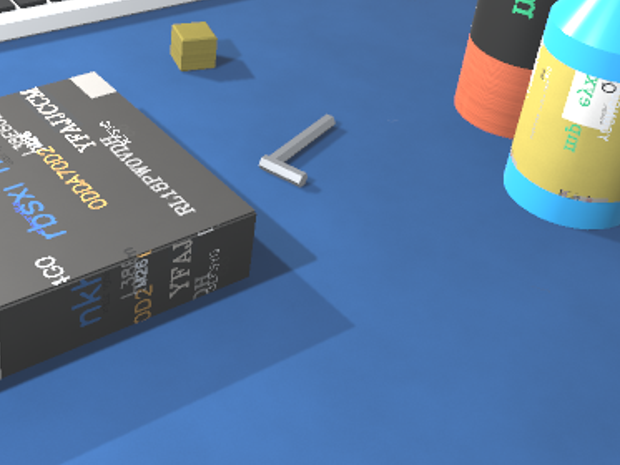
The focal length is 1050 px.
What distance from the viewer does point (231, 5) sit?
0.635 m

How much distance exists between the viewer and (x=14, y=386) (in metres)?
0.369

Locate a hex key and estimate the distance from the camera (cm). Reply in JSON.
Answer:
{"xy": [291, 150], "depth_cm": 50.5}

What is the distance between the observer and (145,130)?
45.1cm

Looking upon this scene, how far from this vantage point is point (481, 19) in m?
0.531

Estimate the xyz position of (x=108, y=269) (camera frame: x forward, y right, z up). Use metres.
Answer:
(0.377, -0.073, -0.014)

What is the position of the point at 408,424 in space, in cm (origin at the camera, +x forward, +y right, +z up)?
(38.3, 3.4, -6.8)

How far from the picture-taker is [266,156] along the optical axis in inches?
19.52

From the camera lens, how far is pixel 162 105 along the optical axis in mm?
534

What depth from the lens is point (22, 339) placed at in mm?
367

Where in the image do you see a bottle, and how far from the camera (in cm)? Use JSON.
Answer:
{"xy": [604, 85], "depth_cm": 44.9}

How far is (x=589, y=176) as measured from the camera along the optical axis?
47.6 centimetres
